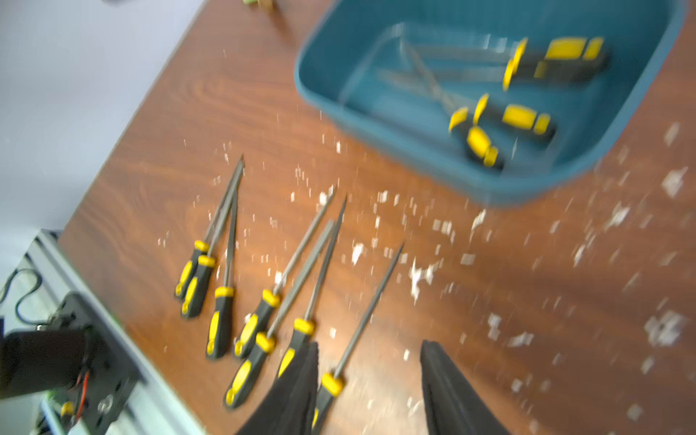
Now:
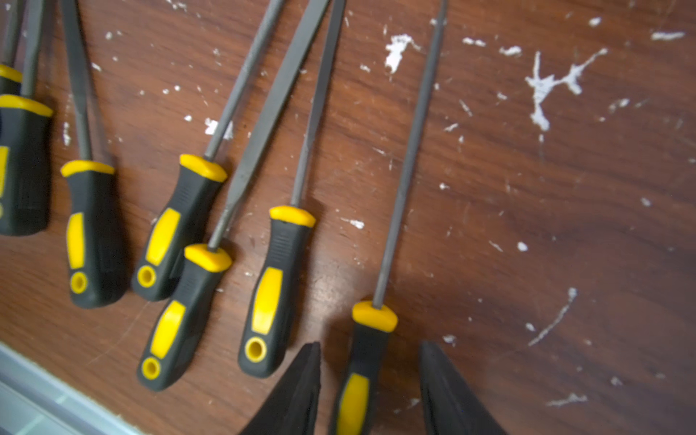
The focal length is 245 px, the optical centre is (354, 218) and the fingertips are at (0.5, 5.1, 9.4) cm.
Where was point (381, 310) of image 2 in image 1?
[336, 380]
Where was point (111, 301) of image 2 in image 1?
[220, 359]
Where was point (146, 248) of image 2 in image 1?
[241, 332]
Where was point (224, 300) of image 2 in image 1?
[268, 364]
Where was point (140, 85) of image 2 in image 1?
[252, 253]
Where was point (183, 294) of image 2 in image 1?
[252, 356]
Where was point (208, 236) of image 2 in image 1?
[267, 329]
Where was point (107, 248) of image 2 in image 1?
[224, 330]
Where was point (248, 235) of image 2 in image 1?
[284, 331]
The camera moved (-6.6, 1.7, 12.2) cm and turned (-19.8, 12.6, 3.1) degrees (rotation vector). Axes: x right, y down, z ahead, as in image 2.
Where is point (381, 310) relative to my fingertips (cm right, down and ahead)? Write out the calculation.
Same point in image 1: (336, 380)
Lens distortion: small
Without the rotation = (336, 380) rotated by (19.8, -12.6, -3.1) degrees = (292, 283)
Disparity in x = 292 - 381 = -89 px
Pixels from centre = 292 - 354 = -62 px
Depth = (focal length * move right - pixels from centre * move ahead) / disparity = (245 * (-6.6) - (-62) * 12.2) / (-89) = (-1617 - (-756.4)) / (-89) = -860.6 / (-89) = 9.7 cm
Right of the camera ≈ 1.1 cm
Down from the camera ≈ 3.4 cm
Offset = (right, down, depth) - fingertips = (1.1, 3.4, 9.7) - (0.5, 5.1, 9.4) = (0.6, -1.7, 0.3) cm
Between the fingers? maybe
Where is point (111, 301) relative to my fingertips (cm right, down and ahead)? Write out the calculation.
Same point in image 1: (220, 359)
Lens distortion: small, but non-square pixels can throw off triangulation
Estimated depth ≈ 11.2 cm
Right of the camera ≈ -11.2 cm
Down from the camera ≈ 3.6 cm
Offset = (right, down, depth) - fingertips = (-11.2, 3.6, 11.2) - (0.5, 5.1, 9.4) = (-11.7, -1.5, 1.8) cm
Between the fingers? no
